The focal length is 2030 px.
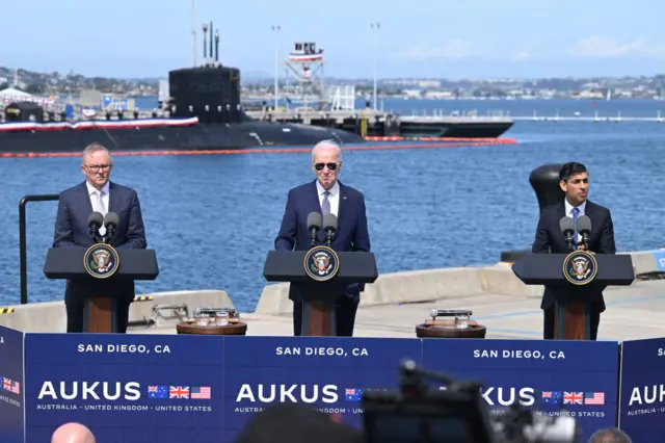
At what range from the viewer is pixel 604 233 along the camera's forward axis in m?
12.6

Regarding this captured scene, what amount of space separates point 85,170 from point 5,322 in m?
4.72

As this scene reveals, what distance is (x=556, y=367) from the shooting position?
37.3 feet

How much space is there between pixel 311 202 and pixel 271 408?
859 centimetres

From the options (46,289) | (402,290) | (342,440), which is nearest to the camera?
(342,440)

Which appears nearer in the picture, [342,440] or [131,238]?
[342,440]

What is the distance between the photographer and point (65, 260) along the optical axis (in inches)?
474

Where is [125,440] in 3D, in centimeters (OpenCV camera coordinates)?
(-117, 124, 1149)

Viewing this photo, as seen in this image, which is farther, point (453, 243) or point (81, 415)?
point (453, 243)

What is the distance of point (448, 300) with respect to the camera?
71.4 feet

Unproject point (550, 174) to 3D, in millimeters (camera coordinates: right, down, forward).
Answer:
(2108, -458, 19648)

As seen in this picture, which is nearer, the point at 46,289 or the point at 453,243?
the point at 46,289

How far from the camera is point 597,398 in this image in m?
11.5

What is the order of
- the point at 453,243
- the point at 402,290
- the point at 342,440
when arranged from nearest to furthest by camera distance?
the point at 342,440
the point at 402,290
the point at 453,243

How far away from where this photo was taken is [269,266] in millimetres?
11940

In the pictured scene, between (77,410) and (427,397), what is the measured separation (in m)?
7.71

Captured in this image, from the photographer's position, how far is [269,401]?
37.8 feet

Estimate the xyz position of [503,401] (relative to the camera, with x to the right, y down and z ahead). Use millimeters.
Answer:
(961, 1014, 11408)

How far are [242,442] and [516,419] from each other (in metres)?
0.64

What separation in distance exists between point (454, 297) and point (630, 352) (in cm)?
1051

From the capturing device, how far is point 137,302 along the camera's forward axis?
59.2 ft

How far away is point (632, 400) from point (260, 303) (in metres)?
8.74

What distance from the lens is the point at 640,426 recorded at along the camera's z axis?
38.7ft
